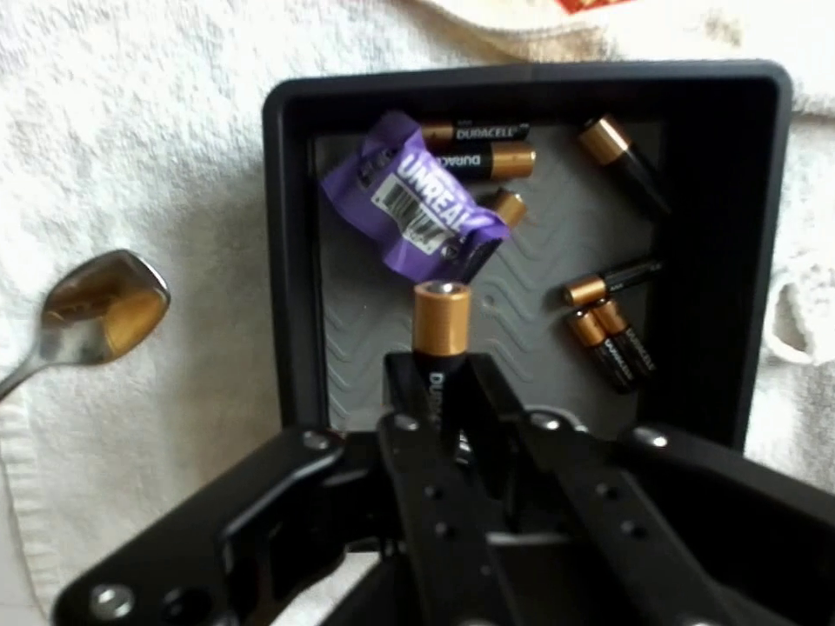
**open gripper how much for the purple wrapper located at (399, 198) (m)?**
0.037

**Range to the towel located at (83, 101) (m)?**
0.245

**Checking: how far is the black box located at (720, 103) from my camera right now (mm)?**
224

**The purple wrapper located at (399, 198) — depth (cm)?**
22.6

